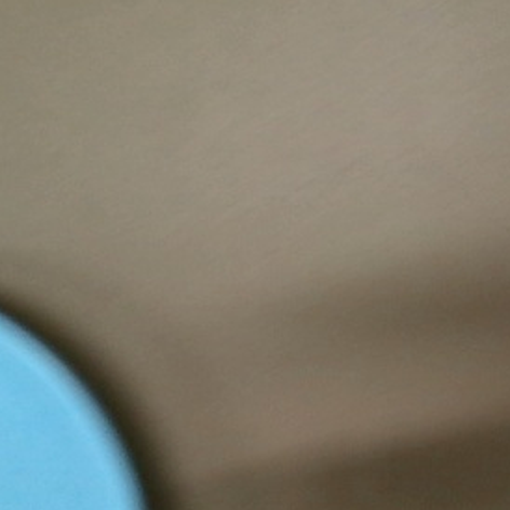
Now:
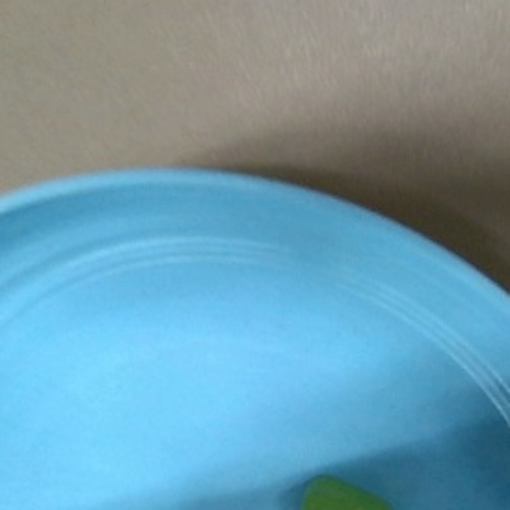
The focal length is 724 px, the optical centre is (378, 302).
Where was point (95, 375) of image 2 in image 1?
out of view
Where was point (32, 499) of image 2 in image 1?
out of view
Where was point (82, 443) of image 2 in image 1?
out of view
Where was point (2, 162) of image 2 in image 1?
out of view
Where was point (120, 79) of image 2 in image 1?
out of view
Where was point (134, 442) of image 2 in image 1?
out of view
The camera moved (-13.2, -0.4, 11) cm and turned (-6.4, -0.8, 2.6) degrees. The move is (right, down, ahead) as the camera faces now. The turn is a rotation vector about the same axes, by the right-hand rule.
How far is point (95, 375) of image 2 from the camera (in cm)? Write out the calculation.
Match in image 1: out of view, so can't triangulate
Depth ≈ 16.3 cm
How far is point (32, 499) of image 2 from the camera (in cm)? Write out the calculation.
Match in image 1: out of view, so can't triangulate
Depth ≈ 17.2 cm
